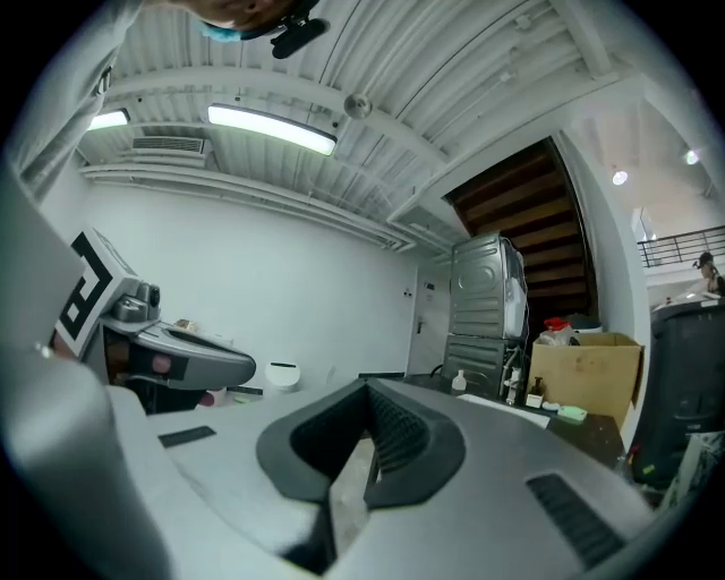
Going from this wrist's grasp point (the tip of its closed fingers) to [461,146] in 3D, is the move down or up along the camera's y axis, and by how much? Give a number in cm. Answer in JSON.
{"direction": "up", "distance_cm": 142.6}

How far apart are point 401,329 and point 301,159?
2890 mm

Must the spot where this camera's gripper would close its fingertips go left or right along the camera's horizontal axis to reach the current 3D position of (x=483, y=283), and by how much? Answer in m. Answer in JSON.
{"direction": "right", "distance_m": 0.914}

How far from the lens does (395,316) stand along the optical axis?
2.887 meters

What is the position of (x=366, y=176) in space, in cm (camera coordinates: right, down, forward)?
(0.9, -131.0, 170.5)

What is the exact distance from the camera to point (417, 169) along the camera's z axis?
164.0cm

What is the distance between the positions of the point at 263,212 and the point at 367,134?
1724 mm

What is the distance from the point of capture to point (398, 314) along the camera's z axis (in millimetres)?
2910

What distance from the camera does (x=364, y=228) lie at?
7.959ft

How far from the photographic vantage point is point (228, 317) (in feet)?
5.938

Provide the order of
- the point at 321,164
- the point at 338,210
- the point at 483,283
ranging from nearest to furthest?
the point at 483,283 → the point at 321,164 → the point at 338,210

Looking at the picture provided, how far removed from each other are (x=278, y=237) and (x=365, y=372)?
7.863 feet

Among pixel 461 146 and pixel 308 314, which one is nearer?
pixel 461 146

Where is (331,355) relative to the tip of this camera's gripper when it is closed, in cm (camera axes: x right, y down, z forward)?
(-48.4, 84.3, 223.9)

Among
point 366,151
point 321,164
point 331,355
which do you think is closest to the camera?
point 366,151

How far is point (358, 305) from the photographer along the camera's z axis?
260.5 cm

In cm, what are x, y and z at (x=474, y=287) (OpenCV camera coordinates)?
(86.9, -4.5, 124.0)

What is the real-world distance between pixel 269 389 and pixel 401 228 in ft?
8.692

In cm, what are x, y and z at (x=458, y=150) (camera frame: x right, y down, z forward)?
(88.0, -135.8, 122.8)

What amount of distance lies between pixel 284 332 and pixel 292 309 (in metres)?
0.318

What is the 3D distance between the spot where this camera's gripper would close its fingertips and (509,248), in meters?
1.607

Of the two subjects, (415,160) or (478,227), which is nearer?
(415,160)

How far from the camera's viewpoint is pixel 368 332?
263.7 centimetres

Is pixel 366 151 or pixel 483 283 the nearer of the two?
pixel 483 283

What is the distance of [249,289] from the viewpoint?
6.437ft

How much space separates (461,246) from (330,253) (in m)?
1.777

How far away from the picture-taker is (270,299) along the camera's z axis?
6.772ft
